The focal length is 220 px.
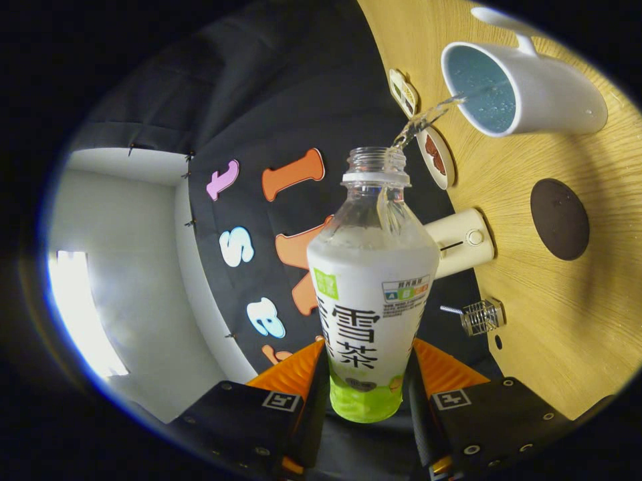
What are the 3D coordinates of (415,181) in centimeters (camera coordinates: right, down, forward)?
(28.5, -21.7, 61.4)

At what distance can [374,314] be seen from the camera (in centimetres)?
7.8

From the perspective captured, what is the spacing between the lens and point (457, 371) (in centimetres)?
7.5

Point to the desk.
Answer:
(623, 280)

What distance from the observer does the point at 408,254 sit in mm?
71

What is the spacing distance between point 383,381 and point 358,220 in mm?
98

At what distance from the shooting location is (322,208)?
2.475 ft

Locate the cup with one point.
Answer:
(519, 90)

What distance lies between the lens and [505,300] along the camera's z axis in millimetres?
349

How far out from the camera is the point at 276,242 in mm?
854

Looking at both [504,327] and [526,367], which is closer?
[526,367]

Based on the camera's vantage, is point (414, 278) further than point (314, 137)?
No

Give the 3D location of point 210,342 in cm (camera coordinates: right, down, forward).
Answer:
(-122.9, 116.0, 184.0)

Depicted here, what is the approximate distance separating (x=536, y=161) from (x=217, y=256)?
1275mm

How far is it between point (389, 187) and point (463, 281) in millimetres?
671

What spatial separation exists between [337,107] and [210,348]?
101.21 inches

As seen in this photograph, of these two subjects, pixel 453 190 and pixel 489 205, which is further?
pixel 453 190

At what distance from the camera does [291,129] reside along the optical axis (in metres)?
0.810

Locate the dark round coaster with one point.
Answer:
[559,219]

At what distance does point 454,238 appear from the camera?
36.1 centimetres

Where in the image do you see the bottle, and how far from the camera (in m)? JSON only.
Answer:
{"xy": [372, 280], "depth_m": 0.073}
